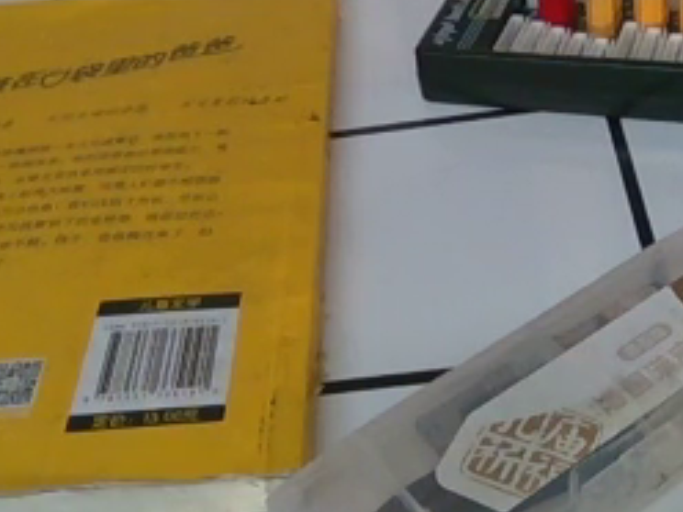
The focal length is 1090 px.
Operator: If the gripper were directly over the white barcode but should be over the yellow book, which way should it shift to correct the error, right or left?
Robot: left
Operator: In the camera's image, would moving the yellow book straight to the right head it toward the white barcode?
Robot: yes
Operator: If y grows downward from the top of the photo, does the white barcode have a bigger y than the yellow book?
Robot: yes
